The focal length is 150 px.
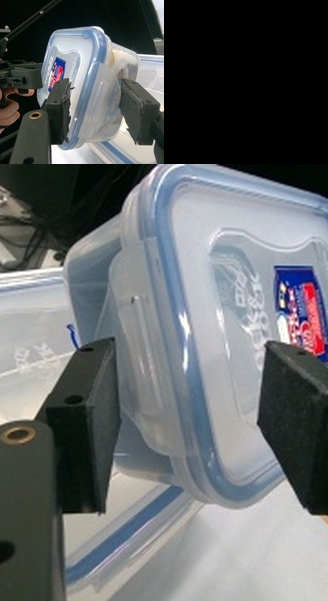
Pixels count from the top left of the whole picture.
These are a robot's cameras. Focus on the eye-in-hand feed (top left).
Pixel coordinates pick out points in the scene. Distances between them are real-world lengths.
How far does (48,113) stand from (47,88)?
122 millimetres

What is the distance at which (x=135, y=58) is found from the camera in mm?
143

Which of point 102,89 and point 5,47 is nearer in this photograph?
point 102,89

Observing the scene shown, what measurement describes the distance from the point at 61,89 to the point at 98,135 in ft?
0.233

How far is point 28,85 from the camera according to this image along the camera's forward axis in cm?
18.5

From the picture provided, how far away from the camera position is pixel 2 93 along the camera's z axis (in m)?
0.233

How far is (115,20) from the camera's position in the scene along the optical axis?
1.275 m

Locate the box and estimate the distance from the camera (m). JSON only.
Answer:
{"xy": [81, 54], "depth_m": 0.118}

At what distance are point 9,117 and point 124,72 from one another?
8.36 inches

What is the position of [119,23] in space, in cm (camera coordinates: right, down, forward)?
(32.4, -49.9, 126.3)

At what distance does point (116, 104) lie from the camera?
125 millimetres

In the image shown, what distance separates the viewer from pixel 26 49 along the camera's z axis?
1067mm

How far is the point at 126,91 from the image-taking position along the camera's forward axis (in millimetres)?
94

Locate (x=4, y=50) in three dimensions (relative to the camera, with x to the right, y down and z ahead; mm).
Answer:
(-129, -53, 246)

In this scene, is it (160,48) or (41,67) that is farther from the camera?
(160,48)

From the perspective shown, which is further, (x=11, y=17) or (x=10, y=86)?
(x=11, y=17)

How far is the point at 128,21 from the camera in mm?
1191

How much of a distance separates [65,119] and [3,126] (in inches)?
8.62
